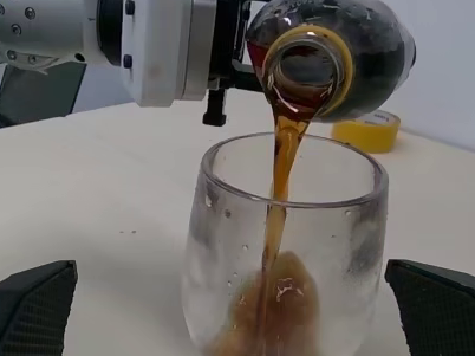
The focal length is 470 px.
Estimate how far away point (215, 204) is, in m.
0.15
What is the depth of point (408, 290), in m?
0.10
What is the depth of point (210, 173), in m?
0.16
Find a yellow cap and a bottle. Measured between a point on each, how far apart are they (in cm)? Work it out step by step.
Yellow cap: at (372, 133), depth: about 62.2 cm
Bottle: at (330, 50), depth: about 14.9 cm
Gap across the image: about 21.9 cm
Depth gap = 62.2 - 14.9 = 47.3 cm
Straight-line distance = sqrt(gap across the image^2 + depth gap^2) = sqrt(21.9^2 + 47.3^2) = 52.1 cm
